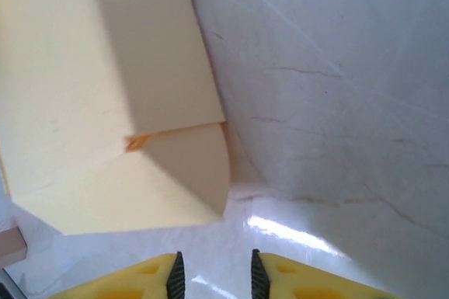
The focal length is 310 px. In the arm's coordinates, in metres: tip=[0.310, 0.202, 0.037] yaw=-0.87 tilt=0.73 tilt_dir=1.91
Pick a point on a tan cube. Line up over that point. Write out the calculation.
Tan cube: at (8, 249)
Where the gripper would land: (266, 233)
Error right in the picture ~ -0.317 m
Error up in the picture ~ -0.118 m
Picture right, in the arm's axes = (cos(yaw), sin(yaw)) = (cos(-0.87), sin(-0.87)) = (0.645, -0.764)
Picture up, in the arm's axes = (-sin(yaw), cos(yaw)) = (0.764, 0.645)
Move = error right * picture right + error up * picture up = -0.317 * (0.645, -0.764) + (-0.118) * (0.764, 0.645) = (-0.295, 0.166) m
New position = tip + move = (0.310, 0.202) + (-0.295, 0.166) = (0.015, 0.368) m
Distance to move = sqrt((-0.295)**2 + 0.166**2) = 0.338 m
Lined up to begin with (within 0.02 m)? 0.338 >= 0.02, so no
